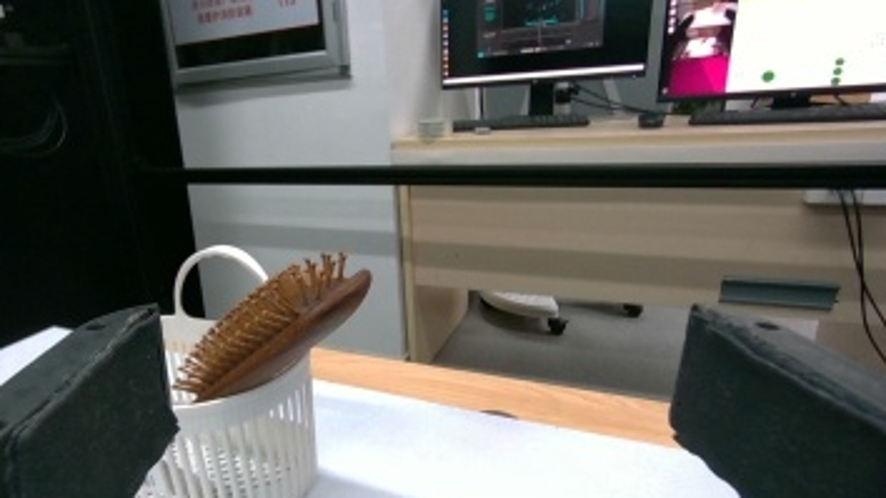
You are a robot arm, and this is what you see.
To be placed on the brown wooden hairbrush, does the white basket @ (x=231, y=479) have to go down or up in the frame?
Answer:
Up.
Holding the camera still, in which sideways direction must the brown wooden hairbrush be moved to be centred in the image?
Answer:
Right.
